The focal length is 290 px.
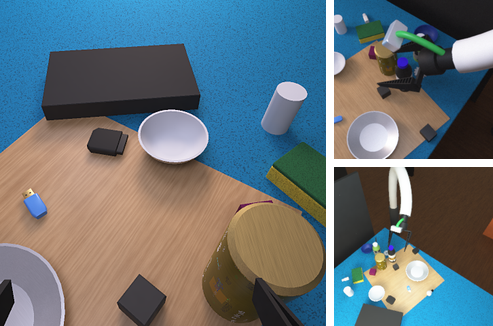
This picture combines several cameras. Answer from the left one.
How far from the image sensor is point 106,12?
631 millimetres

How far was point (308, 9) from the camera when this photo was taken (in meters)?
0.666

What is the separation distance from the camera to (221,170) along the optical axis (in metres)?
0.389

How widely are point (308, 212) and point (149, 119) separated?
231 mm

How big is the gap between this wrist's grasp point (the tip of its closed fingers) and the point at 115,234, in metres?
0.213

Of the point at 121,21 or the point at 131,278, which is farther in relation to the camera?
the point at 121,21

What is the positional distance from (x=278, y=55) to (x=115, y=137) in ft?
1.187

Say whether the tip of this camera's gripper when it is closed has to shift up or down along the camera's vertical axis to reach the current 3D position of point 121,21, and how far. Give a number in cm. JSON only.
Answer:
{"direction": "up", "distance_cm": 35.2}

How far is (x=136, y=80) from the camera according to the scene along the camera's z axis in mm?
443

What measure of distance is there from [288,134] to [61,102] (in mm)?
334

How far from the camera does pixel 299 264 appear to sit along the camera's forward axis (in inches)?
7.59

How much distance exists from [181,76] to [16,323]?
38.1 centimetres

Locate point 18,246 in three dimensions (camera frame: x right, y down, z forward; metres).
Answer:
(-0.149, 0.086, 0.288)

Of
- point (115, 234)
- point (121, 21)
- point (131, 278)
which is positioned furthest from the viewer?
point (121, 21)

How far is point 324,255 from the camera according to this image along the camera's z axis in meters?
0.198

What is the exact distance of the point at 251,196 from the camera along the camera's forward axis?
36.4 centimetres

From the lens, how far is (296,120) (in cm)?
45.1

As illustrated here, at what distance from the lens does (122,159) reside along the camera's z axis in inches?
15.29

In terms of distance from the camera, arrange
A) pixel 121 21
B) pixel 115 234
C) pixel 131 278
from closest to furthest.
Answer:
pixel 131 278
pixel 115 234
pixel 121 21

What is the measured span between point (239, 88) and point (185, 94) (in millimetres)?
118

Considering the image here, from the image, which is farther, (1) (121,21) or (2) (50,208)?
(1) (121,21)

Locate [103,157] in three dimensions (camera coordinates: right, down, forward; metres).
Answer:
(-0.081, -0.008, 0.389)

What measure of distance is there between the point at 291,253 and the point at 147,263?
0.158 meters

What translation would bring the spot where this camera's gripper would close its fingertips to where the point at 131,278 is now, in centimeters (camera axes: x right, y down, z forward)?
(-2.1, 6.8, 17.9)

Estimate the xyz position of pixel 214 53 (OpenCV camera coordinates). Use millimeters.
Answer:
(96, -207, 550)
